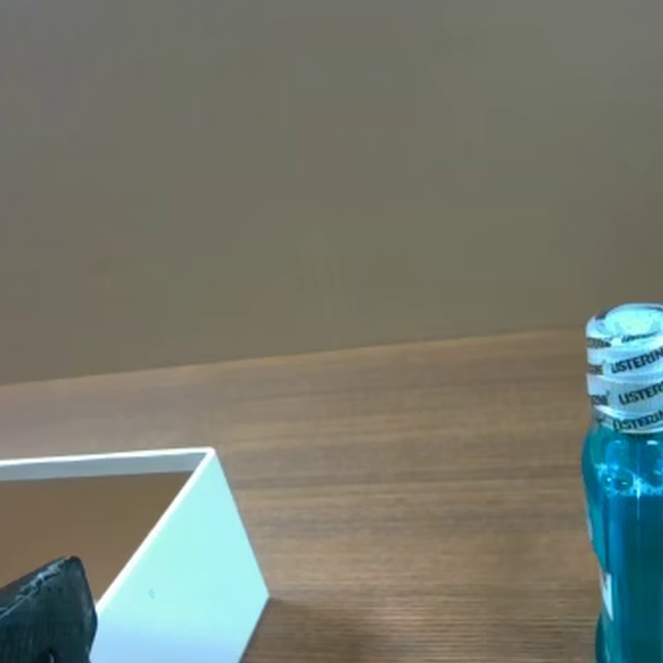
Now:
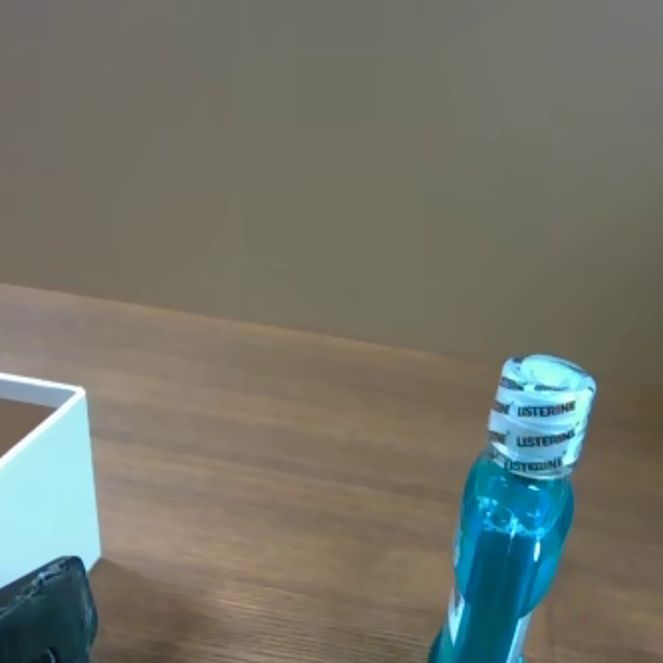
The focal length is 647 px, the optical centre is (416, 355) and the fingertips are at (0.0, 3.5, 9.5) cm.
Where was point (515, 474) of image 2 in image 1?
[627, 433]
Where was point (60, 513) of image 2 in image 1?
[219, 563]
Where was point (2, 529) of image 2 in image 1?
[172, 589]
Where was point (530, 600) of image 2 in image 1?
out of view
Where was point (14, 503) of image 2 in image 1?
[176, 563]
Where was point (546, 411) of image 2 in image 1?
[641, 361]
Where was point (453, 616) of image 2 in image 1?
[605, 590]
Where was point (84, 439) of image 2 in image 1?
[225, 493]
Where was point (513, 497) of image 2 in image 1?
[632, 457]
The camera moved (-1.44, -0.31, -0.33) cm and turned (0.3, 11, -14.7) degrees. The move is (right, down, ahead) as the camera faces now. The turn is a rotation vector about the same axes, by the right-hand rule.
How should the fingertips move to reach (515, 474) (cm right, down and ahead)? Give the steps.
In image 1: (627, 433)
Lens distortion: small
With the camera's turn undone = (627, 433) rotated by (-0.3, -11, 14.7) degrees = (472, 467)
Parallax in x = 472 − 515 = -43 px
Pixels from centre = 472 − 416 = 56 px
Depth = (focal length × move right − pixels from centre × move ahead) ÷ parallax = (647 × (-1.44) − 56 × (-0.33)) ÷ (-43) = (-931.68 − (-18.48)) ÷ (-43) = -913.2 ÷ (-43) = 21.2 cm
Right of the camera = (x − centre x) × depth ÷ focal length = (515 − 416) × 21.2 ÷ 647 = 3.2 cm
Down from the camera = (y − centre y) × depth ÷ focal length = (474 − 355) × 21.2 ÷ 647 = 3.9 cm
From the fingertips = (right, down, depth) − fingertips = (3.2, 3.9, 21.2) − (0.0, 3.5, 9.5) = (3.2, 0.4, 11.7) cm
Between the fingers? no
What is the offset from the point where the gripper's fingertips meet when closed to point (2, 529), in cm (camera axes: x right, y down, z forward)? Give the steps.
In image 1: (172, 589)
Lens distortion: small
With the camera's turn undone = (172, 589) rotated by (-0.3, -11, 14.7) degrees = (-43, 524)
Parallax in x = -43 − 2 = -45 px
Pixels from centre = -43 − 416 = -459 px
Depth = (focal length × move right − pixels from centre × move ahead) ÷ parallax = (647 × (-1.44) − (-459) × (-0.33)) ÷ (-45) = (-931.68 − 151.47) ÷ (-45) = -1083.15 ÷ (-45) = 24.1 cm
Right of the camera ≈ -15.7 cm
Down from the camera ≈ 6.5 cm
From the fingertips = (right, down, depth) − fingertips = (-15.7, 6.5, 24.1) − (0.0, 3.5, 9.5) = (-15.7, 3.0, 14.6) cm
Between the fingers? no
